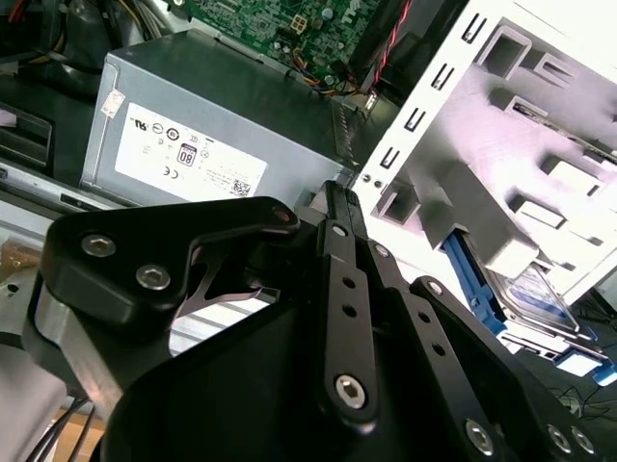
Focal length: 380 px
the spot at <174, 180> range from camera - 218mm.
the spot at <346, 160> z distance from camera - 220mm.
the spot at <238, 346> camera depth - 72mm.
